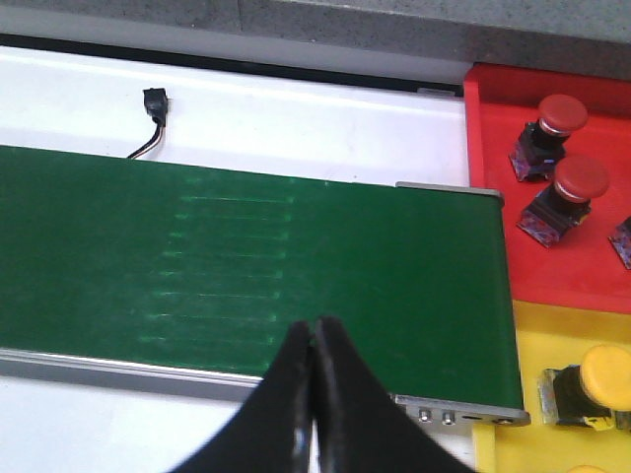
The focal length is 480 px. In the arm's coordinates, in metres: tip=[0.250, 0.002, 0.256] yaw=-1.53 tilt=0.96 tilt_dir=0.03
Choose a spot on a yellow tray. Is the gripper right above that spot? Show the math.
Yellow tray: pixel (555, 335)
Going straight down, the gripper lands at: (322, 469)
Gap right in the picture ≈ 0.178 m
Gap up in the picture ≈ 0.098 m
Picture right, in the arm's axes = (cos(yaw), sin(yaw)) = (cos(-1.53), sin(-1.53)) = (0.041, -0.999)
Picture up, in the arm's axes = (-sin(yaw), cos(yaw)) = (0.999, 0.041)
Move = gap right × picture right + gap up × picture up = 0.178 × (0.041, -0.999) + 0.098 × (0.999, 0.041) = (0.105, -0.174) m
New position = tip + move = (0.250, 0.002) + (0.105, -0.174) = (0.355, -0.172) m
Length of the move = √(0.105² + (-0.174)²) = 0.203 m
Lined up (within 0.02 m)? 0.203 ≥ 0.02, so no
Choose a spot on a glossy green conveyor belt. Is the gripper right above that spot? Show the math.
Glossy green conveyor belt: pixel (159, 263)
Going straight down, the gripper lands at: (322, 469)
Gap right in the picture ≈ -0.104 m
Gap up in the picture ≈ 0.120 m
Picture right, in the arm's axes = (cos(yaw), sin(yaw)) = (cos(-1.53), sin(-1.53)) = (0.041, -0.999)
Picture up, in the arm's axes = (-sin(yaw), cos(yaw)) = (0.999, 0.041)
Move = gap right × picture right + gap up × picture up = -0.104 × (0.041, -0.999) + 0.120 × (0.999, 0.041) = (0.116, 0.109) m
New position = tip + move = (0.250, 0.002) + (0.116, 0.109) = (0.366, 0.111) m
Length of the move = √(0.116² + 0.109²) = 0.159 m
Lined up (within 0.02 m)? 0.159 ≥ 0.02, so no
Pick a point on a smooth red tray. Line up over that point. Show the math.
Smooth red tray: pixel (582, 273)
Going straight down, the gripper lands at: (322, 469)
Gap right in the picture ≈ 0.214 m
Gap up in the picture ≈ 0.149 m
Picture right, in the arm's axes = (cos(yaw), sin(yaw)) = (cos(-1.53), sin(-1.53)) = (0.041, -0.999)
Picture up, in the arm's axes = (-sin(yaw), cos(yaw)) = (0.999, 0.041)
Move = gap right × picture right + gap up × picture up = 0.214 × (0.041, -0.999) + 0.149 × (0.999, 0.041) = (0.158, -0.208) m
New position = tip + move = (0.250, 0.002) + (0.158, -0.208) = (0.408, -0.206) m
Length of the move = √(0.158² + (-0.208)²) = 0.261 m
Lined up before moving (within 0.02 m)? 0.261 ≥ 0.02, so no
